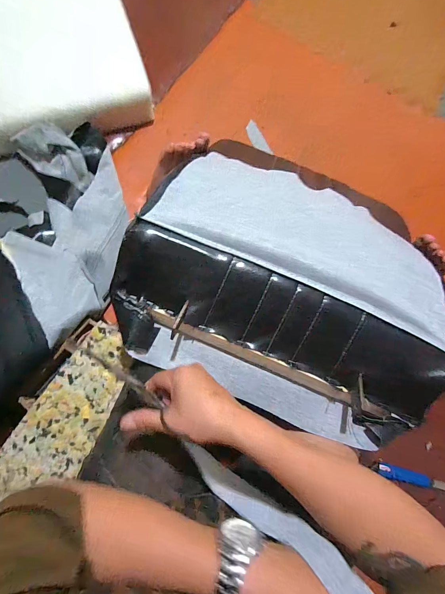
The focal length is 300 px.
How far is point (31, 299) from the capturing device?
0.587 m

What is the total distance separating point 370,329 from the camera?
428 millimetres

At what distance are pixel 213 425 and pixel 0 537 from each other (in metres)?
0.201

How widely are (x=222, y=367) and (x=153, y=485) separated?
7.18 inches

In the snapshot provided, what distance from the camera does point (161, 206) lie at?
44.3 centimetres

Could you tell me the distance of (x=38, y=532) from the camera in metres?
0.241

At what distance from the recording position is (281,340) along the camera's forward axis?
1.426 feet

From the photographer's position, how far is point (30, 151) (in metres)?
0.715

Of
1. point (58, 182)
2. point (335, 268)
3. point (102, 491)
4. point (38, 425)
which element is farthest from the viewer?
point (58, 182)

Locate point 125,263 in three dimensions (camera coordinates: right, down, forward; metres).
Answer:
(-0.138, -0.046, 0.422)

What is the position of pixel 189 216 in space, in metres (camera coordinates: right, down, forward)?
(-0.048, -0.115, 0.441)

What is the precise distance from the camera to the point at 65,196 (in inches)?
29.15

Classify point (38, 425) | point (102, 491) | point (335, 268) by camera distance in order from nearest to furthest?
point (102, 491), point (335, 268), point (38, 425)

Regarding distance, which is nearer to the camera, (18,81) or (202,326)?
(202,326)

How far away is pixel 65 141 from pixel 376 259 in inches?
27.99

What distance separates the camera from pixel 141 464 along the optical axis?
0.374 meters

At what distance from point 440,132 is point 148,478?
109.3 cm

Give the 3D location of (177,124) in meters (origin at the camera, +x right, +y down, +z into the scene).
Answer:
(-0.120, -0.452, 0.820)

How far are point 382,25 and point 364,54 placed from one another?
11.5 cm

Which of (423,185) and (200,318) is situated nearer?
(200,318)

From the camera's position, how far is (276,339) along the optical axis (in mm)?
434

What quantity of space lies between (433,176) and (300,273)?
2.579ft
